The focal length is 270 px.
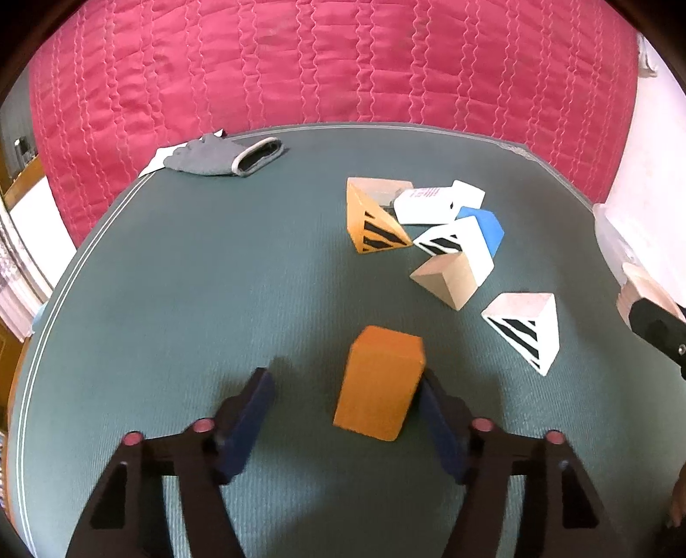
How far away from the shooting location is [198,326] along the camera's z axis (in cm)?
14.2

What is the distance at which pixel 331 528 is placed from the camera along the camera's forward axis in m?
0.074

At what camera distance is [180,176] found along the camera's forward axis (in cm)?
30.2

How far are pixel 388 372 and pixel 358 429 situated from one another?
32mm

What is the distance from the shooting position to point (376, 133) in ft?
1.251

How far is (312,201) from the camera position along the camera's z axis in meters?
0.233

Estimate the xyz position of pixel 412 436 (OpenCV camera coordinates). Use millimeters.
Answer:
(32, 71, 103)

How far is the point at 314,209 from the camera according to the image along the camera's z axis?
0.733ft

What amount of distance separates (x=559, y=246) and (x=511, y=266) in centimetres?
9.4

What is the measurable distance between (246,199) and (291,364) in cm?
17.9

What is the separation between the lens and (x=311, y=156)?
0.311 metres

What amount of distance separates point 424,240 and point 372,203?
4.5 centimetres

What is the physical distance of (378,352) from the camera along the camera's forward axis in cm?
9.8

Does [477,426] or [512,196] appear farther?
[512,196]

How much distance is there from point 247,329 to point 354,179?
0.162 metres

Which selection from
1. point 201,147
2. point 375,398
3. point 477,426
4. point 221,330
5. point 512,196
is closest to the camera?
point 477,426

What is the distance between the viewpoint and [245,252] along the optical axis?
0.186m

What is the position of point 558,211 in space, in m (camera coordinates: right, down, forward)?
(0.280, -0.096, 0.256)

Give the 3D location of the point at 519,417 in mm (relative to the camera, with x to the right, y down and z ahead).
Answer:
(93, 70, 103)

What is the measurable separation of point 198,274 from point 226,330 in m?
0.059

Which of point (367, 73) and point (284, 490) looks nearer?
point (284, 490)

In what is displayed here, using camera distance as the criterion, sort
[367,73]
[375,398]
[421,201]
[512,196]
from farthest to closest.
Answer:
1. [367,73]
2. [512,196]
3. [421,201]
4. [375,398]

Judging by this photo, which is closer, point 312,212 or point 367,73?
point 312,212
